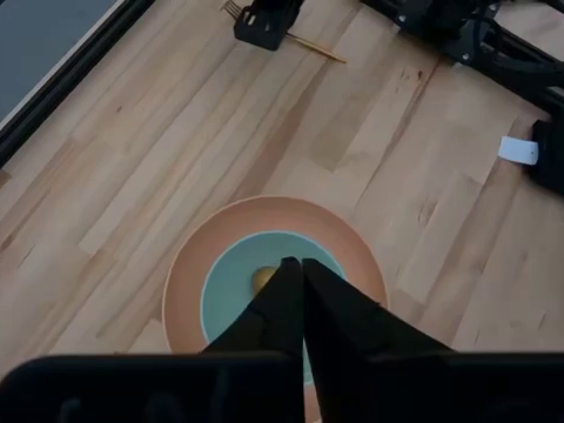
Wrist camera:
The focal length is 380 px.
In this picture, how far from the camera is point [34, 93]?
~45.7 cm
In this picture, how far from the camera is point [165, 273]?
~44.0 cm
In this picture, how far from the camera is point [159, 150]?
~47.8 cm
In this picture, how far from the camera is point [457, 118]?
~55.8 cm
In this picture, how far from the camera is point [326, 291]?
~8.3 cm
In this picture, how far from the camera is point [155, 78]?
~50.4 cm
